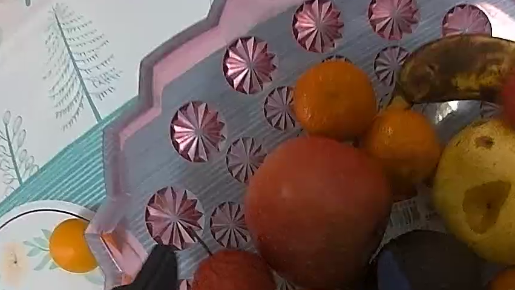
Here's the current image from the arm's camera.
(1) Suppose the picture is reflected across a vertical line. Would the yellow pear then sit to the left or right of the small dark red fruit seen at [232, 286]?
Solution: left
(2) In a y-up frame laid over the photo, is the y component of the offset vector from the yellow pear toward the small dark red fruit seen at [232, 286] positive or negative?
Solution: negative
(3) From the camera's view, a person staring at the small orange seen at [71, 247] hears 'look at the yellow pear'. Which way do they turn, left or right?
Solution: right
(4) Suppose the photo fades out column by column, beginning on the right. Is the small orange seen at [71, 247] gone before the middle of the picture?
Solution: no
